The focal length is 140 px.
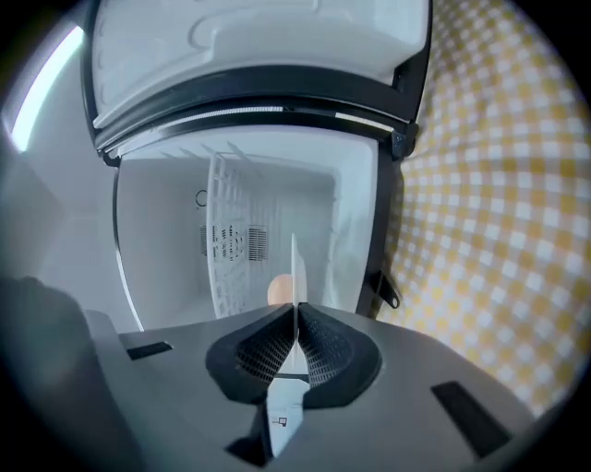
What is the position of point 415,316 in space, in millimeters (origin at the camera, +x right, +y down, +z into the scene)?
(129, 88, 111)

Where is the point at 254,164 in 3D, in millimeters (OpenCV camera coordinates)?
(-74, -128, 229)

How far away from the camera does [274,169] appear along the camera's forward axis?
25.3 centimetres

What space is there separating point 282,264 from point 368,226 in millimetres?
264

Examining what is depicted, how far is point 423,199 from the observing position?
0.117 metres

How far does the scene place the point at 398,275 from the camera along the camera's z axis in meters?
0.150

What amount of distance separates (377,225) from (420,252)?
5.7cm

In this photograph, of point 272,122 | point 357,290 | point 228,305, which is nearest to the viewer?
point 272,122

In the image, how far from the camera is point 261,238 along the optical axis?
14.25 inches

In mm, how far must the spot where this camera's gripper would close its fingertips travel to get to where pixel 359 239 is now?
120

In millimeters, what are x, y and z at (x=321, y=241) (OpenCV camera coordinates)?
(68, 13, 358)

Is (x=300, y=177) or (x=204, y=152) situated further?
(x=300, y=177)

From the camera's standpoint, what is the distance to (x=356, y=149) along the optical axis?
153mm

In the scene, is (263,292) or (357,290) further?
(263,292)

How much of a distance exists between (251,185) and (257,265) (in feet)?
0.689

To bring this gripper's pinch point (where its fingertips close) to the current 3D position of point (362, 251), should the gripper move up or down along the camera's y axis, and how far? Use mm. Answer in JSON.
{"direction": "up", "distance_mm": 34}

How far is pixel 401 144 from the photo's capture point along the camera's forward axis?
0.125 meters

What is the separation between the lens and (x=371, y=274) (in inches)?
6.41

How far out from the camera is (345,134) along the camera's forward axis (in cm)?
13.5

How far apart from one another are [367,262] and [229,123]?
234 millimetres

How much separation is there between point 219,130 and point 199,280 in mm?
411

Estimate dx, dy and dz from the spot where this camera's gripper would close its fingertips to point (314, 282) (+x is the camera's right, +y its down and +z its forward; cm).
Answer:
(5.9, 7.6, 26.5)

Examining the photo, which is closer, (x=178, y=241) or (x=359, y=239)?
(x=359, y=239)

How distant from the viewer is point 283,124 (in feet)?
0.433

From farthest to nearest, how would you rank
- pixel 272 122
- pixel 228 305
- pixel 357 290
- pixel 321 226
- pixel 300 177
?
pixel 321 226 → pixel 300 177 → pixel 228 305 → pixel 357 290 → pixel 272 122

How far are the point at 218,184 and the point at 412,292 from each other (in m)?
0.297

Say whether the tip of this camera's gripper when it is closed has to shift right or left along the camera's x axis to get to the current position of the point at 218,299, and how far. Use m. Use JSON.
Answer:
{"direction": "left", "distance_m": 0.126}
